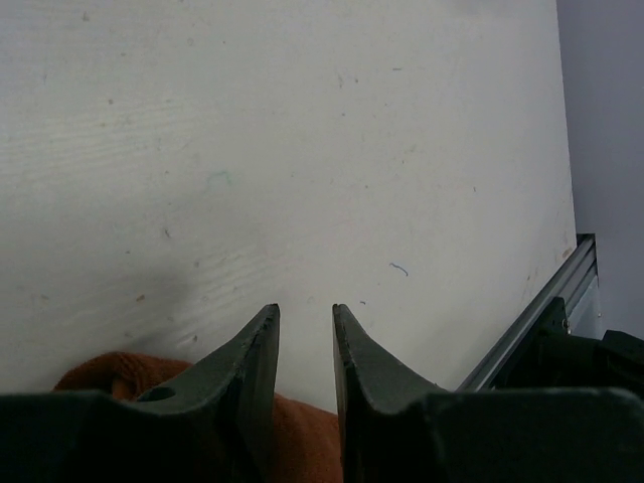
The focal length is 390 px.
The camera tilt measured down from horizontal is 48 deg.
